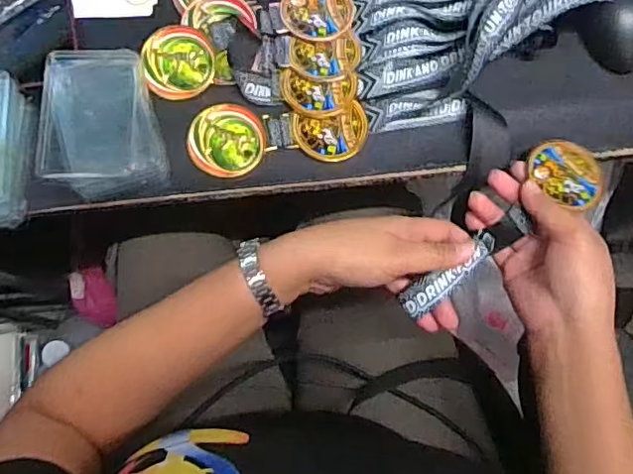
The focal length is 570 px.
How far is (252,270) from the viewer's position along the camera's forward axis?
0.390 metres

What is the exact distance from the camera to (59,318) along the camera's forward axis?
1.060m

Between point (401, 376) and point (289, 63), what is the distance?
0.304 metres

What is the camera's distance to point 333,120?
0.475 meters

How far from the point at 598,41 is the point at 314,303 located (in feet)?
1.252

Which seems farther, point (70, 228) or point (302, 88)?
point (70, 228)

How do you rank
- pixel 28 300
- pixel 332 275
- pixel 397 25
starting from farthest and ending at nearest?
pixel 28 300
pixel 397 25
pixel 332 275

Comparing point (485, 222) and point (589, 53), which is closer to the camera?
point (485, 222)

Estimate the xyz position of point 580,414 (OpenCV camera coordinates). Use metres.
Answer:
(0.182, 0.123, 0.393)

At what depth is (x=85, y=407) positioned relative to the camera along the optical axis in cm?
38.7

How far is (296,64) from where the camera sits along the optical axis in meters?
0.482

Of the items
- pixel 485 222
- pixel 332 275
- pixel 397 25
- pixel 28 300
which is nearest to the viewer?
pixel 332 275

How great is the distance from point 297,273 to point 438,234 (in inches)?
4.61

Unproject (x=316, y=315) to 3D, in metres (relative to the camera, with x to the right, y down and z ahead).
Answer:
(0.001, 0.089, 0.647)

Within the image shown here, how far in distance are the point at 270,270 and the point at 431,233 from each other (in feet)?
0.411

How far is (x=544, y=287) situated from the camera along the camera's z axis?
0.410m

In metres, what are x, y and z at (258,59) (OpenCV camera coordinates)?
(-0.049, -0.150, 0.482)

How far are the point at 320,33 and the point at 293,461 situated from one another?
44.4cm

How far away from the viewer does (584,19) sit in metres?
0.492

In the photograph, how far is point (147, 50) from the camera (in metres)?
0.479

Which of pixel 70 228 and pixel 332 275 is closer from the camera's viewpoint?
pixel 332 275

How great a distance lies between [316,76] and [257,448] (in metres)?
0.406

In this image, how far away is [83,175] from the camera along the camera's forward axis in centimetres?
42.2
